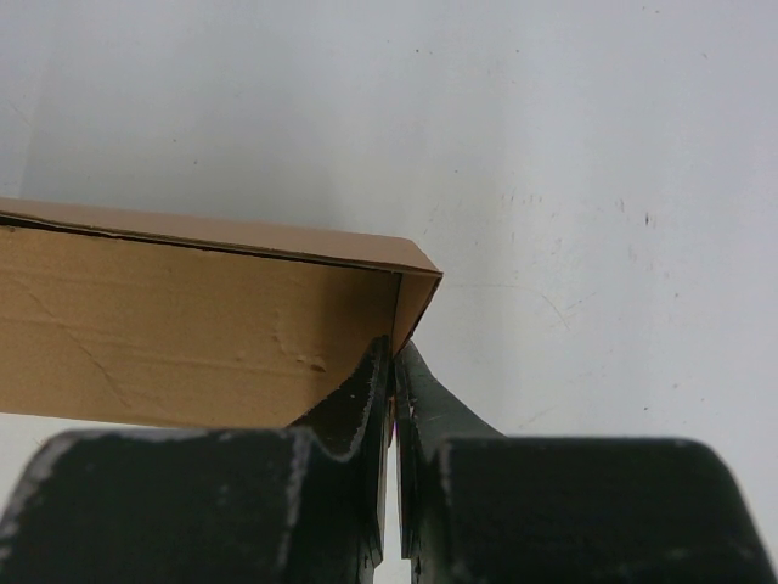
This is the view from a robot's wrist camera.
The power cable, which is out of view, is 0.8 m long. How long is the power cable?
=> The power cable is 0.8 m long.
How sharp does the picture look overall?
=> Fairly clear, with the nearest parts slightly soft
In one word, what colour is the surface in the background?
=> White
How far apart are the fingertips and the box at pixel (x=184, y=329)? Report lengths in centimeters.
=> 7 cm
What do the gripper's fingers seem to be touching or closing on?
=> The edge of a brown cardboard piece
